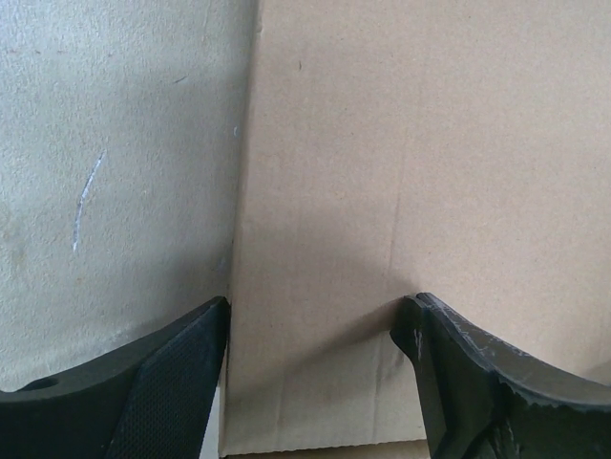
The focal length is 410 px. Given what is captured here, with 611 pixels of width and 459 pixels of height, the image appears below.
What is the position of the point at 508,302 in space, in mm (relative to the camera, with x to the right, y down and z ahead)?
(80, 29, 154)

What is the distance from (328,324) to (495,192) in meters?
0.079

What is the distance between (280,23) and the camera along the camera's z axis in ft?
0.424

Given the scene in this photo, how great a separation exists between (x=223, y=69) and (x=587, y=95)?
0.148 m

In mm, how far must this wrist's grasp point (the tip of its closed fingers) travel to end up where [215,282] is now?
60

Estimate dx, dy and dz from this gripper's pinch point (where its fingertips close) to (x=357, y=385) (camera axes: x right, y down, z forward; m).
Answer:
(0.012, 0.030, -0.003)

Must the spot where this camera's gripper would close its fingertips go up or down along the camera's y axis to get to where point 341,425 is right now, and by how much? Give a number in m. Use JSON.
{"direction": "down", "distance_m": 0.044}

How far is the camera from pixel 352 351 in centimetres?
14.4

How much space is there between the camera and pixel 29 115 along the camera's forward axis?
0.459ft

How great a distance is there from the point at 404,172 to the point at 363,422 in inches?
3.58

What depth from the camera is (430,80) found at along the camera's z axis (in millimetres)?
139

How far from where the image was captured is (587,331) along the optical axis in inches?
6.42

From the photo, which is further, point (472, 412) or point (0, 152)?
point (0, 152)

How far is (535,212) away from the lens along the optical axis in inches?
6.02

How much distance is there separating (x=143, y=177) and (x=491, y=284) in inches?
5.50

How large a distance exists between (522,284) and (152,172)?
0.152 meters

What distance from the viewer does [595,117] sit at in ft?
0.504

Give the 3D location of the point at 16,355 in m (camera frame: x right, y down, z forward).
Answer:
(-0.096, 0.042, 0.146)

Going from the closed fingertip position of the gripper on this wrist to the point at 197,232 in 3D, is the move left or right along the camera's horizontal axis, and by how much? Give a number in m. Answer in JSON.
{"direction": "left", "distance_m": 0.052}

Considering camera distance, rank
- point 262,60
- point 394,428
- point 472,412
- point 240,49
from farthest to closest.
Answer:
point 240,49
point 394,428
point 262,60
point 472,412

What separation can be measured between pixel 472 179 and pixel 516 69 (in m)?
0.044

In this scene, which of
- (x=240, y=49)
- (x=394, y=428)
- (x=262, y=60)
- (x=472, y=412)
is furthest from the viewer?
(x=240, y=49)

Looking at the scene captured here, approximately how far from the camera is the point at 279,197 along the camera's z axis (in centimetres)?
13.2

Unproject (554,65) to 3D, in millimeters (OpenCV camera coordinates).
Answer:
(95, -63, 147)

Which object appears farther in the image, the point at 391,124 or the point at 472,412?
the point at 391,124

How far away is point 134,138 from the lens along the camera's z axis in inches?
6.25
